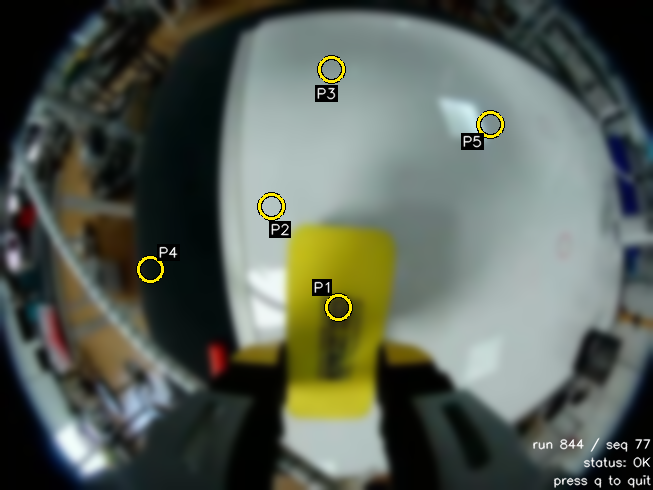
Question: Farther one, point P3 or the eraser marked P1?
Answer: Point P3

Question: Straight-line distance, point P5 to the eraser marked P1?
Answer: ~22.0 centimetres

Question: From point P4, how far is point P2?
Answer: ~14.9 centimetres

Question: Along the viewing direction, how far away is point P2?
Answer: ~14.8 centimetres

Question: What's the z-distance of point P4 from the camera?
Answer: ~15.9 centimetres

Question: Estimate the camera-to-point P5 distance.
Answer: ~14.1 centimetres

